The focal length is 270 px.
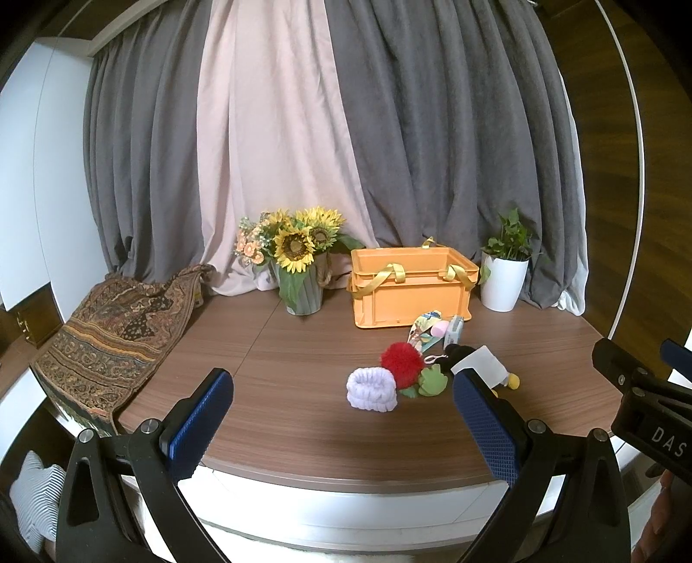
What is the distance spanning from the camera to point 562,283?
56.9 centimetres

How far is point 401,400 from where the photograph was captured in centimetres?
41.0

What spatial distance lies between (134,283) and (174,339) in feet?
1.452

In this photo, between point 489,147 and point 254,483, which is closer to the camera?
point 254,483

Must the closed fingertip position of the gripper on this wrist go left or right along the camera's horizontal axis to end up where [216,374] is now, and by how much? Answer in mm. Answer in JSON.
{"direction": "left", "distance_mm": 50}

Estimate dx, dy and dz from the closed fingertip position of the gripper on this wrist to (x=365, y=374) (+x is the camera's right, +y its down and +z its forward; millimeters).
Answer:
(35, 89, 268)

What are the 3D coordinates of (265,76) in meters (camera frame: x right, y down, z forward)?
(-0.212, -0.597, 0.520)

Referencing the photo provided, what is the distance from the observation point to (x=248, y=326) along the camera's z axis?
0.652 m

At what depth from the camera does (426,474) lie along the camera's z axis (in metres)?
0.281

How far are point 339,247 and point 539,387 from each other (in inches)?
23.96

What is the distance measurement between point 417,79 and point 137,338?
100.8cm

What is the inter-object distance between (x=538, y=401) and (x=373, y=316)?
1.303 feet

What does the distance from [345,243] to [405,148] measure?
1.030 feet

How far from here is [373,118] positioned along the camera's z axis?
1.940 feet

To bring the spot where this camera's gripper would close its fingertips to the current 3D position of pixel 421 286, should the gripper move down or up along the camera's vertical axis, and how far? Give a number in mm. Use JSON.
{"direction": "up", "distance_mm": 52}

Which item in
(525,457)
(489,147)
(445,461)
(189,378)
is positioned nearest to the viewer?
(525,457)

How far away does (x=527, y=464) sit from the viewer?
0.048 meters

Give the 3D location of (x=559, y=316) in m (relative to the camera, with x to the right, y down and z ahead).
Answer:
(0.627, 0.063, 0.581)

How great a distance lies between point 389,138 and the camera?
0.596 m

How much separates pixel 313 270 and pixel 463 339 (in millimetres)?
385

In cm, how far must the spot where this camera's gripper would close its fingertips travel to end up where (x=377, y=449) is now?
27.4

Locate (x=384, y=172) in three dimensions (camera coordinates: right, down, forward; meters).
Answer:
(0.110, -0.328, 0.656)

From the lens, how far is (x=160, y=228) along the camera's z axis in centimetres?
70.7

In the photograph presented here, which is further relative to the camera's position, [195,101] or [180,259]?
[180,259]

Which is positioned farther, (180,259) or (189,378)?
(180,259)

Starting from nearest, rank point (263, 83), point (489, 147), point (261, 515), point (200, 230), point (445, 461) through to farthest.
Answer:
point (445, 461), point (261, 515), point (263, 83), point (489, 147), point (200, 230)

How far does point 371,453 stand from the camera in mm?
323
